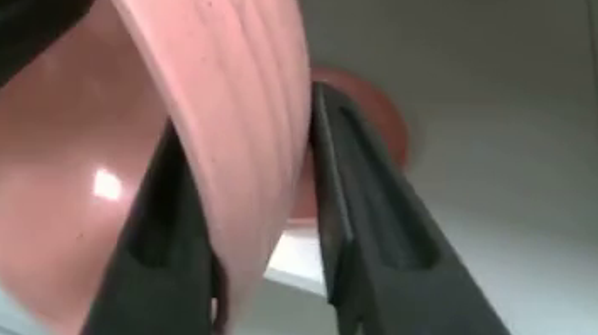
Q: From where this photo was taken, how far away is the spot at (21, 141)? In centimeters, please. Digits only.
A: 15.3
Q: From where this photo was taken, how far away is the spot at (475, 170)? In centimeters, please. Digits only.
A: 46.1
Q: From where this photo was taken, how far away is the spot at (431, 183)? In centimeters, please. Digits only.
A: 44.9
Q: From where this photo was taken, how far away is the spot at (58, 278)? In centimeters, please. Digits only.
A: 15.2
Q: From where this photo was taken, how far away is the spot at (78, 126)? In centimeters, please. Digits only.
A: 15.1
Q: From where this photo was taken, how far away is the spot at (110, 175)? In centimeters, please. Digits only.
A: 15.2
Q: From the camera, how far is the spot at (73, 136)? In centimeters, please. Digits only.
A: 15.2
